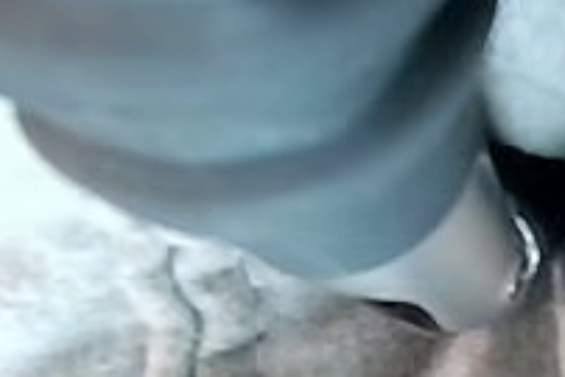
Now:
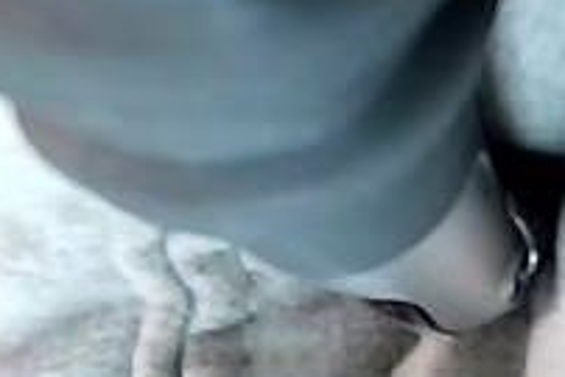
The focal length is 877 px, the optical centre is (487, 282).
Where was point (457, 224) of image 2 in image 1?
moved
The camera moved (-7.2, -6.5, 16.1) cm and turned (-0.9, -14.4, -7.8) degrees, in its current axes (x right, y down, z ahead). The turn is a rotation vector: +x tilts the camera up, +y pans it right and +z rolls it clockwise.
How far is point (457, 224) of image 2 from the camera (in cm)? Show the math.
In image 1: it moved, so can't triangulate
Depth ≈ 8.4 cm
